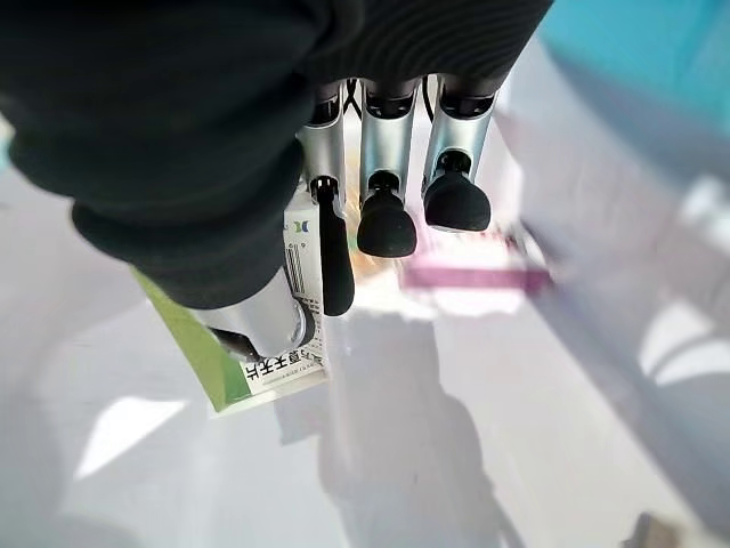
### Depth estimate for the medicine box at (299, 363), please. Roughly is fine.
Depth: 5 inches.

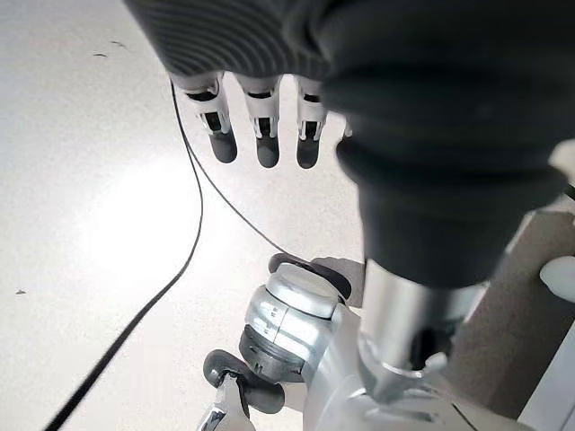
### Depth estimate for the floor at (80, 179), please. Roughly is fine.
Depth: 27 inches.

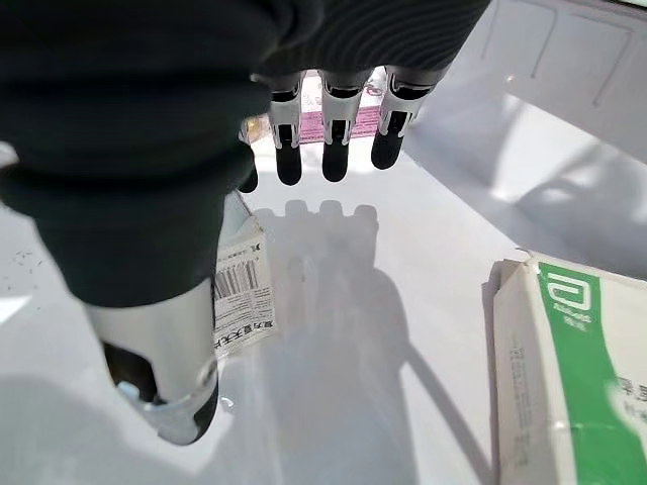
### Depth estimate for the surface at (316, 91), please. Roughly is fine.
Depth: 11 inches.

